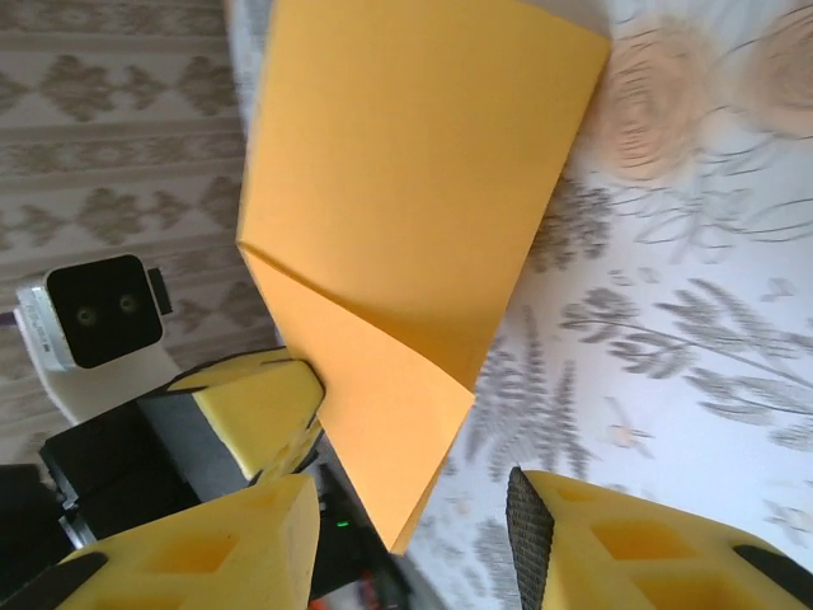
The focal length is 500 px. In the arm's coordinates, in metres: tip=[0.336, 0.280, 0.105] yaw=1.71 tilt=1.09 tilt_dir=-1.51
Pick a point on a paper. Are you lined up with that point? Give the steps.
Paper: pixel (419, 121)
Spot straight below the gripper: (716, 374)
Offset right in the image ≈ -0.066 m
Offset up in the image ≈ 0.065 m
Image right, in the arm's axes = (cos(yaw), sin(yaw)) = (cos(1.71), sin(1.71)) = (-0.139, 0.990)
Image up, in the arm's axes = (-sin(yaw), cos(yaw)) = (-0.990, -0.139)
Move = offset right · image right + offset up · image up = -0.066 · (-0.139, 0.990) + 0.065 · (-0.990, -0.139) = (-0.055, -0.074) m
Target = tip + move = (0.336, 0.280) + (-0.055, -0.074) = (0.281, 0.206) m
Distance to move = √((-0.055)² + (-0.074)²) = 0.092 m
Lined up (within 0.02 m)? 0.092 ≥ 0.02, so no
